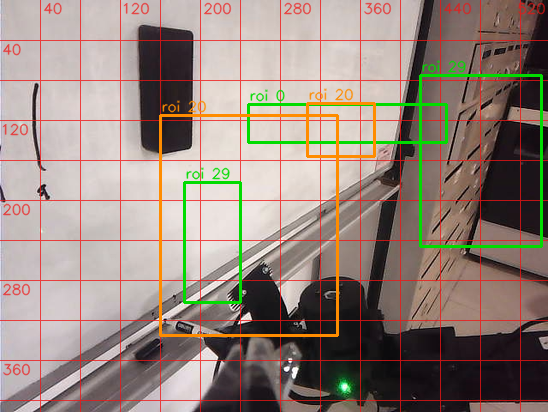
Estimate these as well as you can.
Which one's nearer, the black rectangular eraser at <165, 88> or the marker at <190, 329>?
black rectangular eraser

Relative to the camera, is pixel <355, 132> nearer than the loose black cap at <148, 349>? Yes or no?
no

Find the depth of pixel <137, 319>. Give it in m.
0.501

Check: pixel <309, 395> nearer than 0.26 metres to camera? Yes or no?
no

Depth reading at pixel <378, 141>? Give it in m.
1.030

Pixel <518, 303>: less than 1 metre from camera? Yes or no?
no

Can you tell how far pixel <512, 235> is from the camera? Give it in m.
2.357

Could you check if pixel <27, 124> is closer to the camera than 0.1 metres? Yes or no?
no

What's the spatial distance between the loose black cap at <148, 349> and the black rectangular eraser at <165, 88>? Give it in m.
0.319

